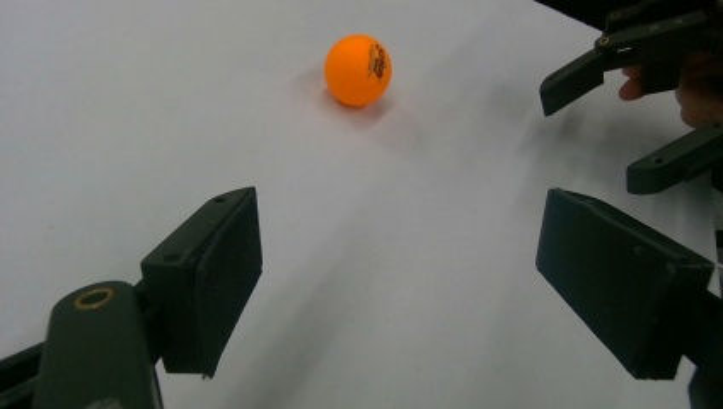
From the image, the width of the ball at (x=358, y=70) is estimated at 3.8cm.
